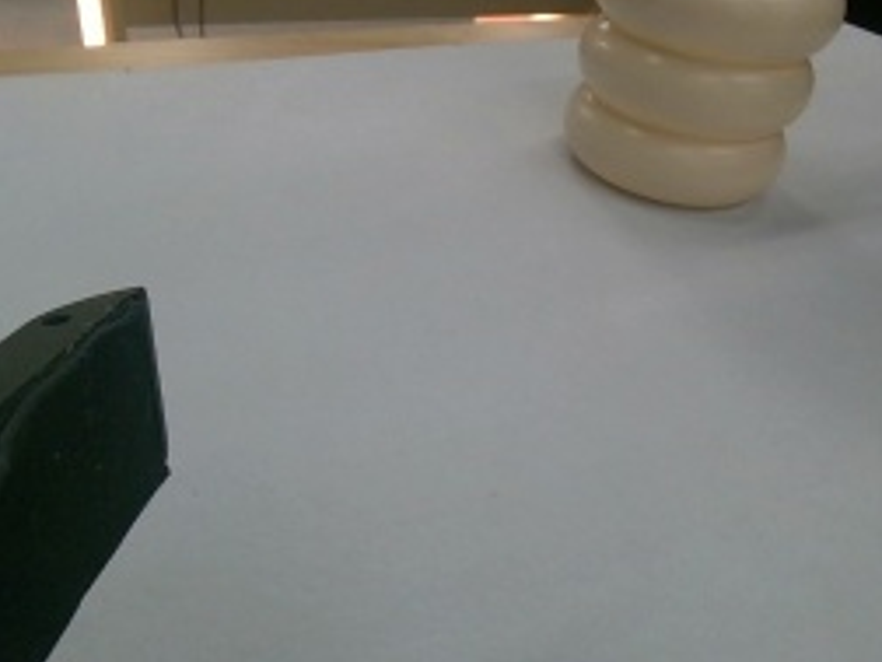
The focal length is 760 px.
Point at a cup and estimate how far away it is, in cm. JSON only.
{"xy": [698, 43], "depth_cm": 29.5}
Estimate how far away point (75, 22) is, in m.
2.39
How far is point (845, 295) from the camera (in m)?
0.30
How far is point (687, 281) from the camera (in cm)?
29.1
